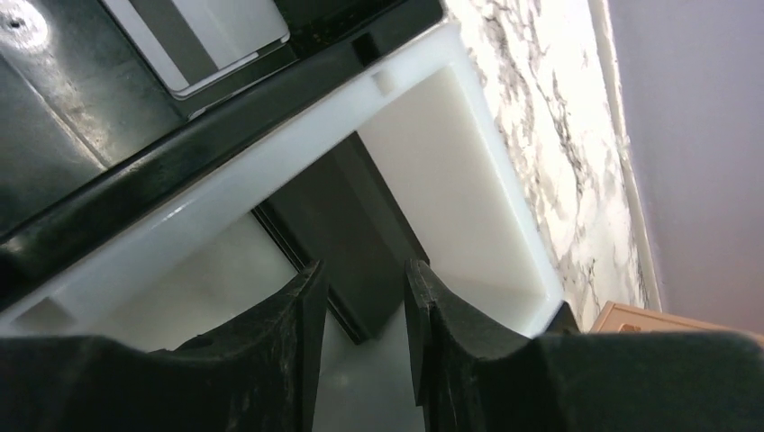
Question: What's the approach-axis offset to the black card near (343, 216) from the fingertips?
[1] 8 mm [2] 31 mm [3] 4 mm [4] 16 mm
Answer: [2]

Question: Is the black card near (343, 216) left or right of the gripper, and by how much, in millimetres?
Answer: 11 mm left.

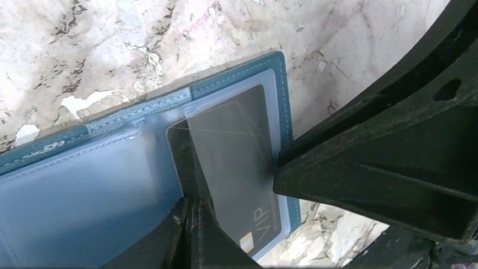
Question: Is the card holder near (58, 201) left or right of the gripper, and by how much?
[1] 45 mm right [2] 45 mm left
Answer: [2]

